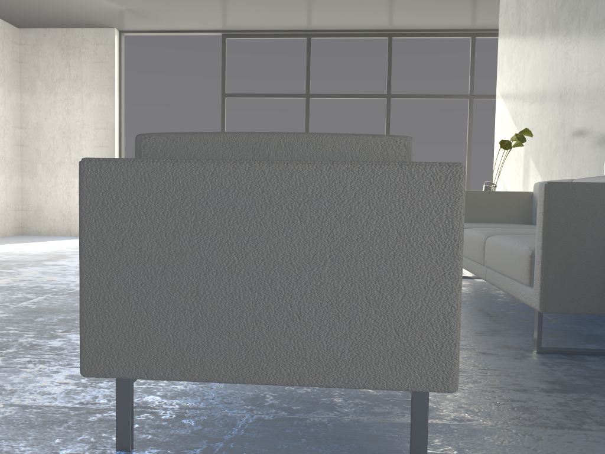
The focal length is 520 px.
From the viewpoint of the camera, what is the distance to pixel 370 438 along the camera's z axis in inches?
45.0

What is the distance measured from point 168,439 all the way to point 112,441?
115mm

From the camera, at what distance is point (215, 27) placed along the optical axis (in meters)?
6.15

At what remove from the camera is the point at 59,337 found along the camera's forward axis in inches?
74.8

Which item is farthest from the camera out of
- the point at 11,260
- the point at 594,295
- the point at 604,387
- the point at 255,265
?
the point at 11,260

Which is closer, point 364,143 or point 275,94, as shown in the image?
point 364,143

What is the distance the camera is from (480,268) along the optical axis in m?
2.50

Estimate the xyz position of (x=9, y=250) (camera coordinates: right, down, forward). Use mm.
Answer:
(-2632, 215, 4700)

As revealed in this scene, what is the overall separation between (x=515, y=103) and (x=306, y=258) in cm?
416

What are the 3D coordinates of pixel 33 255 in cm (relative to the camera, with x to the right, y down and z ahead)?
(-227, 24, 442)

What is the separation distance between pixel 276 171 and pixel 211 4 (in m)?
5.01

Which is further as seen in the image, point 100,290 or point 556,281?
point 556,281

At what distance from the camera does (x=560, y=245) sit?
1.74 meters

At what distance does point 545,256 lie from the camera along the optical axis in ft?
5.71

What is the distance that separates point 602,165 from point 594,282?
5.20 feet

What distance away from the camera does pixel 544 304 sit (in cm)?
175

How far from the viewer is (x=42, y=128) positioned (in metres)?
6.36

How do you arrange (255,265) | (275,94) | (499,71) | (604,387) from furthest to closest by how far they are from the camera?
1. (275,94)
2. (499,71)
3. (604,387)
4. (255,265)

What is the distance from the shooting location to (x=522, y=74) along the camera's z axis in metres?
4.40

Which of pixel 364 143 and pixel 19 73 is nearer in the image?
pixel 364 143

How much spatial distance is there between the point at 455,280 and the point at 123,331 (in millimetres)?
651

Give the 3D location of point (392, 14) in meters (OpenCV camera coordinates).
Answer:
(0.96, -2.27, 5.61)

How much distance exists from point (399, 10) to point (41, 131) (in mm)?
4412
